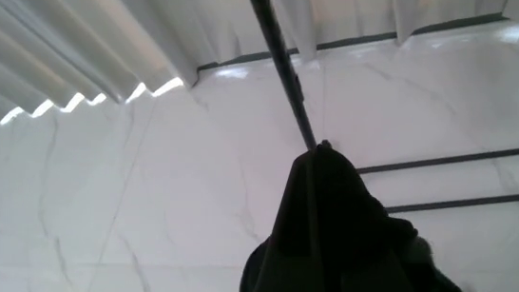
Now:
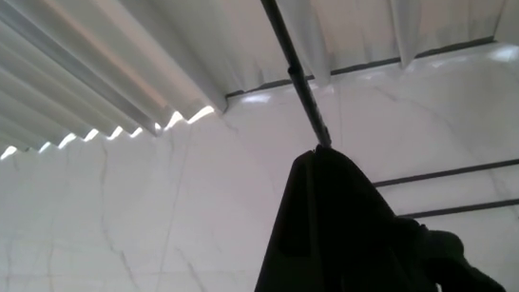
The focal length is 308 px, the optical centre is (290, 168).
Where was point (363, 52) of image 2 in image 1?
[355, 25]
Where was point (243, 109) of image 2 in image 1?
[216, 84]
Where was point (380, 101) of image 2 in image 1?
[371, 79]
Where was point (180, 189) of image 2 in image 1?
[134, 169]
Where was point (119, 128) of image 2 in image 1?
[75, 99]
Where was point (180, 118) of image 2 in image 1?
[144, 90]
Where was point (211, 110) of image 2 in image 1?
[180, 83]
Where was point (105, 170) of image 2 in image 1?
[54, 145]
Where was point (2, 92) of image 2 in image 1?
out of view
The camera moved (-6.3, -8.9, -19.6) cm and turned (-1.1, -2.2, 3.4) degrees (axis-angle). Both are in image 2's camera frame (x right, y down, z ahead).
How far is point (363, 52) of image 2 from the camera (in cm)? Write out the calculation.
In image 1: (355, 25)
Lens distortion: small
With the camera's turn undone = (355, 25) rotated by (1.1, 2.2, -3.4) degrees = (359, 12)
Shift in y = 12 - 52 = -40 px
Pixels from centre = 12 - 168 = -156 px
Depth = (focal length * move down - pixels from centre * move ahead) / shift = (308 * (-8.9) - (-156) * (-19.6)) / (-40) = (-2741.2 - 3057.6) / (-40) = -5798.8 / (-40) = 145.0 cm
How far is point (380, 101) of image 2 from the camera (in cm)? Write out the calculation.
In image 1: (371, 79)
Lens distortion: small
With the camera's turn undone = (371, 79) rotated by (1.1, 2.2, -3.4) degrees = (379, 66)
Shift in y = 66 - 101 = -35 px
Pixels from centre = 66 - 168 = -102 px
Depth = (focal length * move down - pixels from centre * move ahead) / shift = (308 * (-8.9) - (-102) * (-19.6)) / (-35) = (-2741.2 - 1999.2) / (-35) = -4740.4 / (-35) = 135.4 cm
